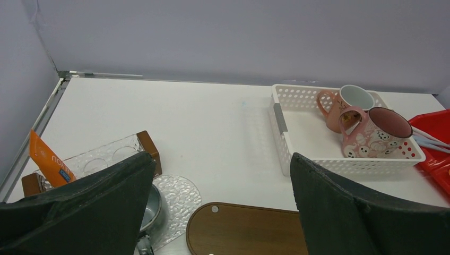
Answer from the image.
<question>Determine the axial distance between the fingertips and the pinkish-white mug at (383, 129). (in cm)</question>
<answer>20.0cm from the fingertips.</answer>
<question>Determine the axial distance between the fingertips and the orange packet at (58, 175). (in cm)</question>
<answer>6.9cm from the fingertips.</answer>
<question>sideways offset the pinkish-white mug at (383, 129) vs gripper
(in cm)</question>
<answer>That's 30.2cm right.</answer>
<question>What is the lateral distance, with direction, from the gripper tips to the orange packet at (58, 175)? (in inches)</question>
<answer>Probably 9.2in left.</answer>
